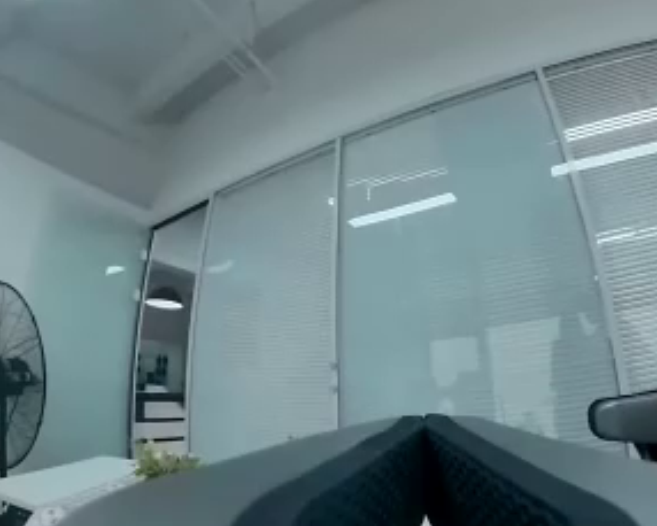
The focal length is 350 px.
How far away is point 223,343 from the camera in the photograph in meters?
2.046

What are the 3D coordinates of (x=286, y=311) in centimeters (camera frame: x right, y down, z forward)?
(-21.8, 24.3, 180.0)

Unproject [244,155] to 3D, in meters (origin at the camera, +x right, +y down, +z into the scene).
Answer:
(-0.606, -0.745, 2.437)

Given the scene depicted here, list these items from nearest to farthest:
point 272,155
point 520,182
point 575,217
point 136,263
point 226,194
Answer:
point 575,217
point 520,182
point 272,155
point 226,194
point 136,263

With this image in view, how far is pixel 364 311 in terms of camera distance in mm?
1508

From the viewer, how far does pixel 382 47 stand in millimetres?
1953

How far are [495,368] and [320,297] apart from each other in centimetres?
87.2

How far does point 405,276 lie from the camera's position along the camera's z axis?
142.7 cm

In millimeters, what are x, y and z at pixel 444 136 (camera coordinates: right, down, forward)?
(524, -601, 1501)

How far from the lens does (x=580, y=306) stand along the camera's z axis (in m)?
0.967

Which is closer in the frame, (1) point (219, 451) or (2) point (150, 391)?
(1) point (219, 451)

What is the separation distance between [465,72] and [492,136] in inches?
18.03

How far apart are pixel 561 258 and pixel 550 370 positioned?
0.409 meters

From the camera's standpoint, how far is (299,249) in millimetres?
1865

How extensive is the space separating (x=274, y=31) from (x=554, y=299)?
108.15 inches

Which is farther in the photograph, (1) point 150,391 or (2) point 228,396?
(1) point 150,391

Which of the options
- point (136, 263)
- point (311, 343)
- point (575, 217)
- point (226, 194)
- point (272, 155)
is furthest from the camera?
point (136, 263)

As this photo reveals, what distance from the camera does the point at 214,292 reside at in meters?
2.232

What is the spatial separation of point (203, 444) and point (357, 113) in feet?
6.888

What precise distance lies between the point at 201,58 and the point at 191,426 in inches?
102.19

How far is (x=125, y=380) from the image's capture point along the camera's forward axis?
8.807ft

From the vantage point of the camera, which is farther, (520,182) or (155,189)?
(155,189)

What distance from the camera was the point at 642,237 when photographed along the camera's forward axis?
879 millimetres
